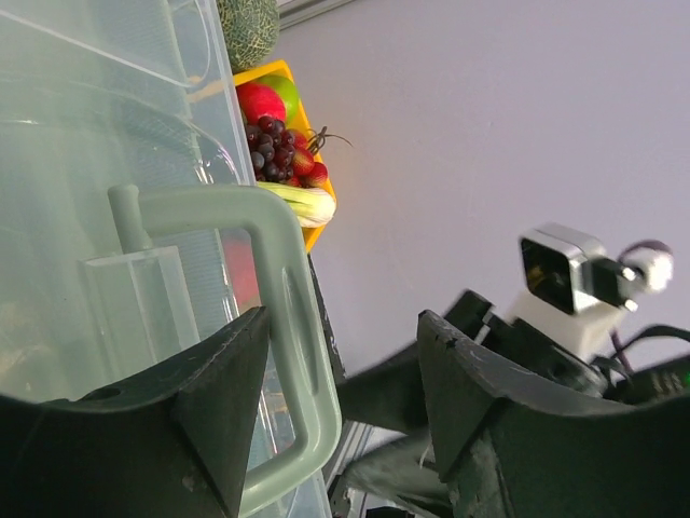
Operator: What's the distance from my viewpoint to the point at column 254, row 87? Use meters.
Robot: Looks like 0.53m.
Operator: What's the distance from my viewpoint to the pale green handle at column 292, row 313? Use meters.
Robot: Looks like 0.15m.
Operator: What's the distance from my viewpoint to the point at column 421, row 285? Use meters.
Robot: Looks like 0.79m.
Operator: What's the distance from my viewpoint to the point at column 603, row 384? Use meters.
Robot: Looks like 0.20m.
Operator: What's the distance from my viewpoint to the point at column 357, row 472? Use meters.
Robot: Looks like 0.19m.
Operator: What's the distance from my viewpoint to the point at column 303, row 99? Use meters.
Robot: Looks like 0.74m.
